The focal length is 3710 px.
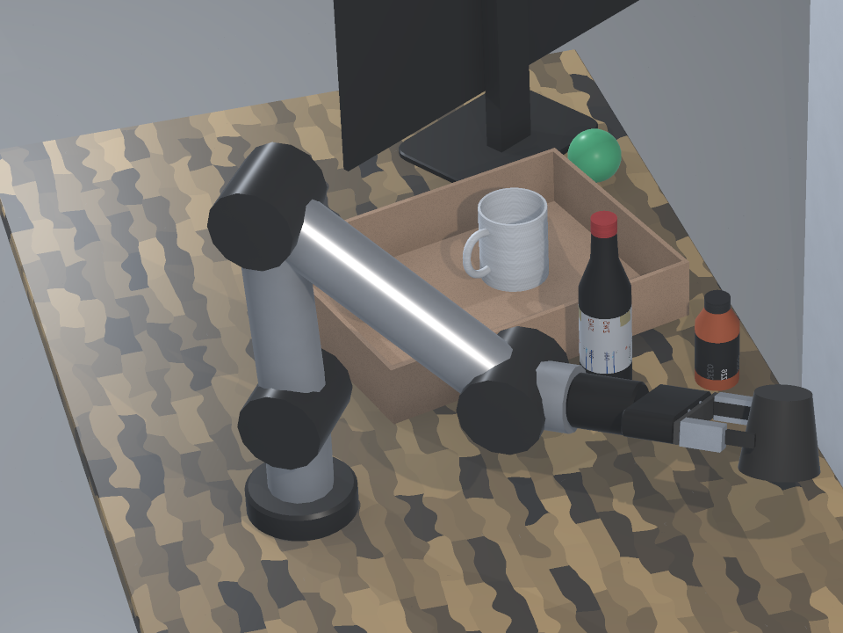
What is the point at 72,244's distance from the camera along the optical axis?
4543 millimetres

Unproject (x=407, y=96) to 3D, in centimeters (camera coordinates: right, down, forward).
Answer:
(-1.7, -26.8, 452.0)

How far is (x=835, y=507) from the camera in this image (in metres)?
4.052

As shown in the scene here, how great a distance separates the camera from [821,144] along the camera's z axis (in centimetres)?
501.9

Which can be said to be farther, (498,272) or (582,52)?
(582,52)

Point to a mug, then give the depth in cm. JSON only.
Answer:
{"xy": [510, 240], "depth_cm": 437.5}

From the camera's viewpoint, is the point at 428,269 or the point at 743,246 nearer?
the point at 428,269

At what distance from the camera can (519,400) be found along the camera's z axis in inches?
152.14

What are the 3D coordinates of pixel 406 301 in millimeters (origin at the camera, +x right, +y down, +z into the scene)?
(-16, -16, 3864)

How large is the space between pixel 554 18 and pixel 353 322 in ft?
1.800

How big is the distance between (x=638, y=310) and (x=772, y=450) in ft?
1.873

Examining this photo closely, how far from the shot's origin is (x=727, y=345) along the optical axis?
13.799 feet

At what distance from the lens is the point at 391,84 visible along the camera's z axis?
14.724ft

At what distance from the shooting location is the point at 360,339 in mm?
4220

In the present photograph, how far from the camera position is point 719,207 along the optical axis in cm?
581.6

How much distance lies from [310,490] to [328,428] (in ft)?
0.285

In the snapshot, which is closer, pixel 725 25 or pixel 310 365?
pixel 310 365

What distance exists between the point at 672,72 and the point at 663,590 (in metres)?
2.324

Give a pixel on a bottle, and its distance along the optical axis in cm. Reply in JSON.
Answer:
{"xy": [716, 343], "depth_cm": 420.1}
